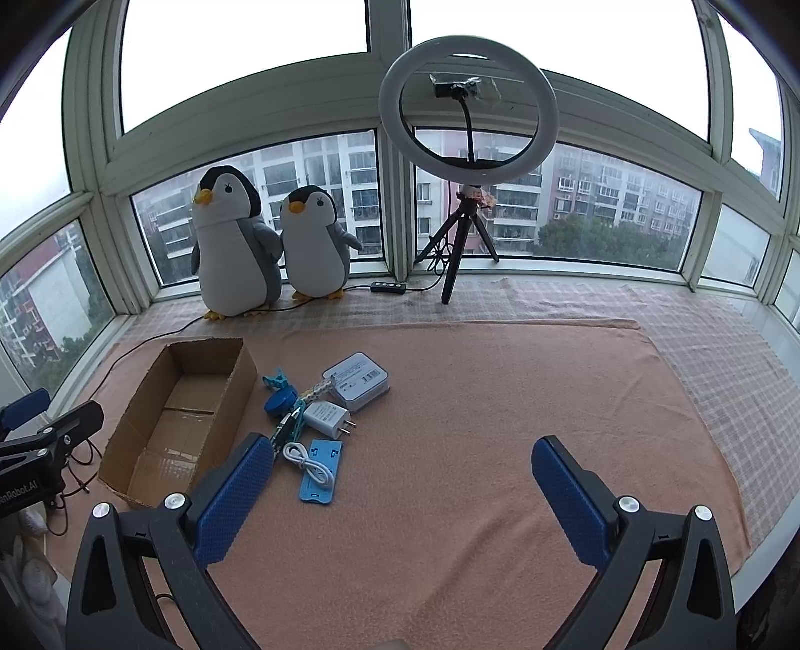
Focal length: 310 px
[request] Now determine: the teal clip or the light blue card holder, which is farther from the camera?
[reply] the teal clip
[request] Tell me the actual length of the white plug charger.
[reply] 5.4 centimeters
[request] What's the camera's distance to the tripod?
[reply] 50.7 centimeters
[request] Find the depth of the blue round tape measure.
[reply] 36.1 centimeters
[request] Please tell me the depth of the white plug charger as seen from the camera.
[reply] 34.8 centimeters
